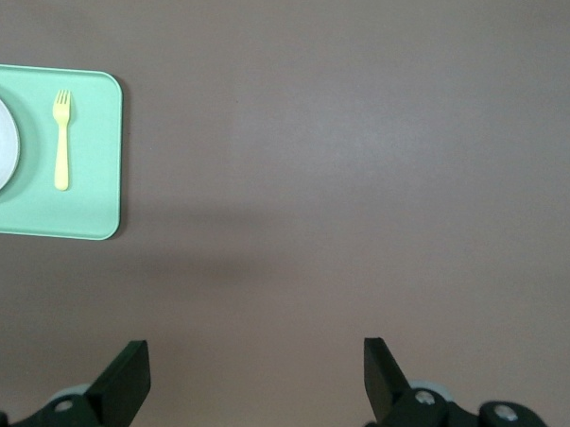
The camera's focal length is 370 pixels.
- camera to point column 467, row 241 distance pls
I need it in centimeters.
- 58.6 cm
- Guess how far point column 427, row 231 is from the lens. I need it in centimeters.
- 58.5 cm
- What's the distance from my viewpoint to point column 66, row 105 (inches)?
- 22.3 in
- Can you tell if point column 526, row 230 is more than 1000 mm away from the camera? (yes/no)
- no
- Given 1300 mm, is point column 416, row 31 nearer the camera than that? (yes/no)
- yes
